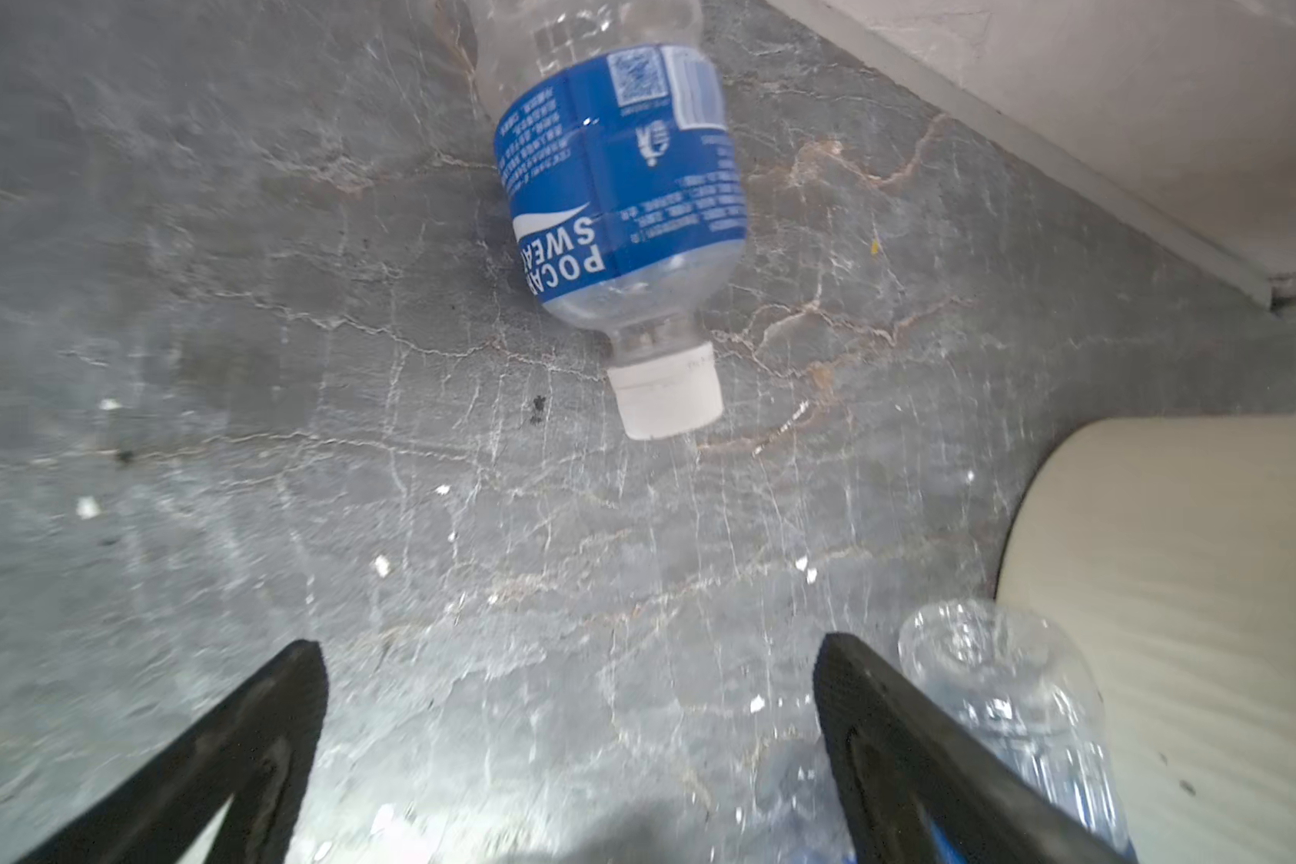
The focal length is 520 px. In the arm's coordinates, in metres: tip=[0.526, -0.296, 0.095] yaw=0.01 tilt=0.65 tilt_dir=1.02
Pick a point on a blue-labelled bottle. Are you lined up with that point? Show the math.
Blue-labelled bottle: at (598, 81)
Spot straight below the gripper: (480, 566)
Gap right in the image ≈ 0.011 m
Gap up in the image ≈ 0.116 m
Image right, in the arm's axes = (cos(yaw), sin(yaw)) = (cos(0.01), sin(0.01)) = (1.000, 0.010)
Image up, in the arm's axes = (-sin(yaw), cos(yaw)) = (-0.010, 1.000)
Move = gap right × image right + gap up × image up = 0.011 × (1.000, 0.010) + 0.116 × (-0.010, 1.000) = (0.010, 0.116) m
Goal = tip + move = (0.526, -0.296) + (0.010, 0.116) = (0.536, -0.180) m
Length of the move = √(0.010² + 0.116²) = 0.116 m
Lined up (within 0.02 m)? 0.116 ≥ 0.02, so no
